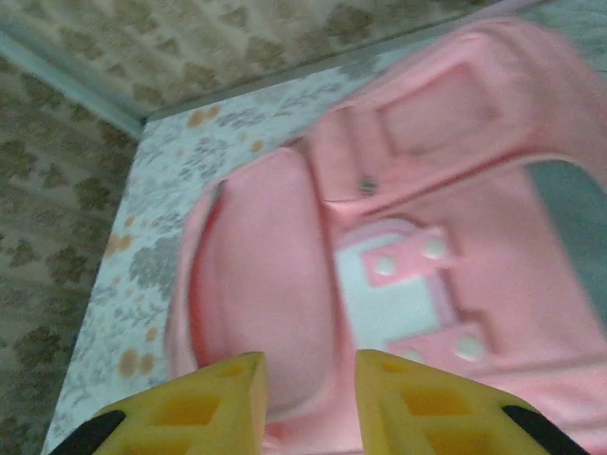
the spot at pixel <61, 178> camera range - 0.659 m
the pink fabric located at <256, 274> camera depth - 0.295 m
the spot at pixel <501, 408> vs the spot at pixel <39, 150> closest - The spot at pixel <501, 408>
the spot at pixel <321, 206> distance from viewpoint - 0.283 m
